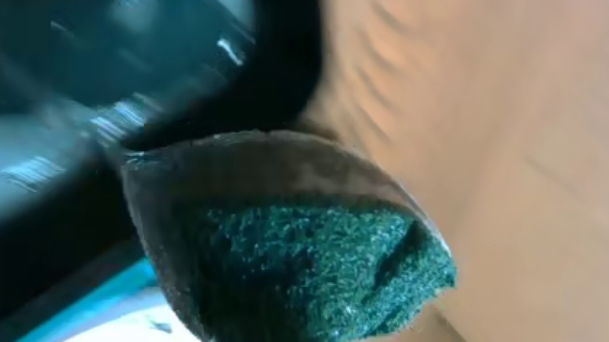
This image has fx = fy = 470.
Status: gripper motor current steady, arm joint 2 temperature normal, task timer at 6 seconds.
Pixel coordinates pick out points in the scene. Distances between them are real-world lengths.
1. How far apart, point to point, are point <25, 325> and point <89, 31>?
13.2 centimetres
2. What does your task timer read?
The task timer reads 6 seconds.
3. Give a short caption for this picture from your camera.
Close-up of a green, rough-textured object
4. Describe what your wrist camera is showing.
A close, blurry view shows a rough dark green object with a curved dark rim, next to a shiny black shape, a tan surface, and a patch of bright blue and white.
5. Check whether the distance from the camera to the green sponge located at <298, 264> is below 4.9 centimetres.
No
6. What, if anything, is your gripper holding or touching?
A dark green, rough-textured object
